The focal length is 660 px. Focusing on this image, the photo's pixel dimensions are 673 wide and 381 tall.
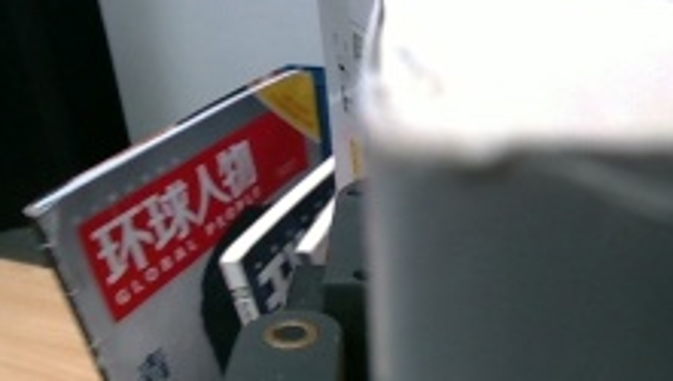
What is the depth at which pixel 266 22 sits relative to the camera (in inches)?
66.21

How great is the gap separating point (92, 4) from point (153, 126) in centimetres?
47.4

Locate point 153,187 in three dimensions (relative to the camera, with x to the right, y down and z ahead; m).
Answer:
(-0.087, -0.002, 0.326)

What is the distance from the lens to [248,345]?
7.8cm

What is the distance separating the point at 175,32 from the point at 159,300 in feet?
5.26

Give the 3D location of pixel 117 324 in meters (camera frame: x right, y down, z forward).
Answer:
(-0.097, 0.060, 0.305)

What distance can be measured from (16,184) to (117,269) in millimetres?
1720

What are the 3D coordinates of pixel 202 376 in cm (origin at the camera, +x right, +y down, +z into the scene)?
(-6.9, 9.7, 35.2)

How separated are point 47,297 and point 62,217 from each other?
0.49 meters

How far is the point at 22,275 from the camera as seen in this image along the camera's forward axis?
768mm

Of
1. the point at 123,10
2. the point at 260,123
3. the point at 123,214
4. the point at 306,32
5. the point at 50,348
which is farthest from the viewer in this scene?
the point at 123,10

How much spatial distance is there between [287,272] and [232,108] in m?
0.14

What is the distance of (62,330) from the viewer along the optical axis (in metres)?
0.67

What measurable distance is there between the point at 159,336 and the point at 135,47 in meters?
1.71

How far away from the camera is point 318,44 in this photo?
164.7cm

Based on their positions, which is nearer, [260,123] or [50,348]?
[260,123]

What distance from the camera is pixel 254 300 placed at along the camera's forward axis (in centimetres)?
25.8

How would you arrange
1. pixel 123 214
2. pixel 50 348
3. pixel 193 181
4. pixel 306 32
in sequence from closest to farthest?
pixel 123 214 < pixel 193 181 < pixel 50 348 < pixel 306 32

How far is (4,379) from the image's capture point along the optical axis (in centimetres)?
61.1

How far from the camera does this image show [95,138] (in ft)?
5.81

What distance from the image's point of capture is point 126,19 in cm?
186.9

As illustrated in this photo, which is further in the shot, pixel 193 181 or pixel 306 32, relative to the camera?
pixel 306 32

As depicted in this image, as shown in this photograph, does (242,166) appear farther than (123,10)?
No
